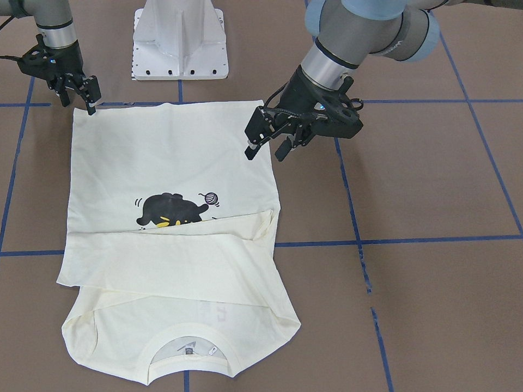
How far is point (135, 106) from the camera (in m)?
0.977
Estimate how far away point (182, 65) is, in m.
1.005
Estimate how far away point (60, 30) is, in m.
0.775
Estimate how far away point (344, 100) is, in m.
0.563
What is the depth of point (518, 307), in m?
0.812
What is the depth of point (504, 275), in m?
0.845
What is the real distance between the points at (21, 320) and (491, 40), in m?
1.501
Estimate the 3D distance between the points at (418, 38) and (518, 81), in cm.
80.3
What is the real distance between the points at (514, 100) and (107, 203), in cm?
115.2
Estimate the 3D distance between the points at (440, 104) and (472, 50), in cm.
25.8
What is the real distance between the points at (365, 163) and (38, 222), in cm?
79.8
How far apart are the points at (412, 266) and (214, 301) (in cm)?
45.2
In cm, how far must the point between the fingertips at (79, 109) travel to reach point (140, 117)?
15.4
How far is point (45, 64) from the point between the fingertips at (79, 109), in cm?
18.3
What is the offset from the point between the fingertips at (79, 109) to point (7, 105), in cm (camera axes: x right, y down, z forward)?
-18.9, -1.2, 1.1
